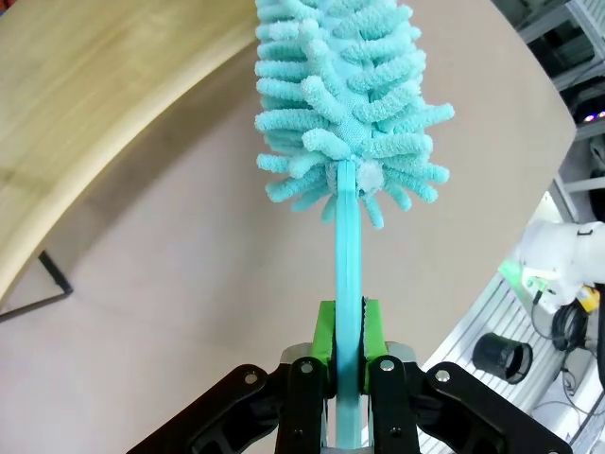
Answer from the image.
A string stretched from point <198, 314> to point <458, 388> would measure 31.1 cm.
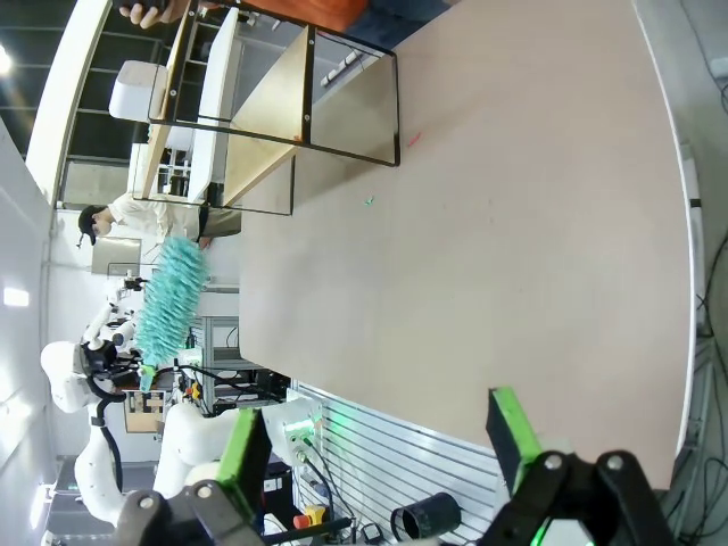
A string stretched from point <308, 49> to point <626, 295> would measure 51.0 cm.
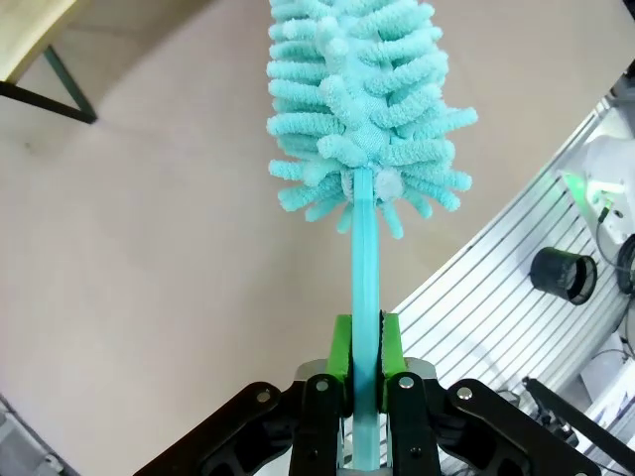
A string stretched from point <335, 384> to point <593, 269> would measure 57.2 cm.
